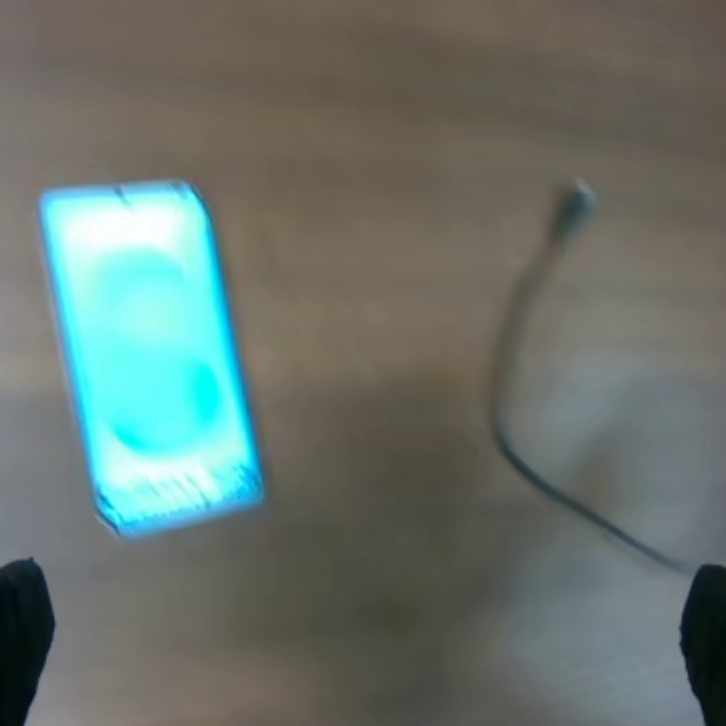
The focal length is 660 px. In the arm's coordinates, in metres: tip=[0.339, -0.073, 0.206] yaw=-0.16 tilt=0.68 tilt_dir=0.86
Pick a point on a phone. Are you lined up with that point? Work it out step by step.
Phone: at (130, 245)
Going straight down, the gripper lands at: (185, 488)
Offset right in the image ≈ -0.029 m
Offset up in the image ≈ 0.109 m
Image right, in the arm's axes = (cos(yaw), sin(yaw)) = (cos(-0.16), sin(-0.16)) = (0.987, -0.159)
Image up, in the arm's axes = (-sin(yaw), cos(yaw)) = (0.159, 0.987)
Move = offset right · image right + offset up · image up = -0.029 · (0.987, -0.159) + 0.109 · (0.159, 0.987) = (-0.011, 0.112) m
Goal = tip + move = (0.339, -0.073) + (-0.011, 0.112) = (0.328, 0.039) m
Distance to move = √((-0.011)² + 0.112²) = 0.113 m
Lined up (within 0.02 m)? 0.113 ≥ 0.02, so no
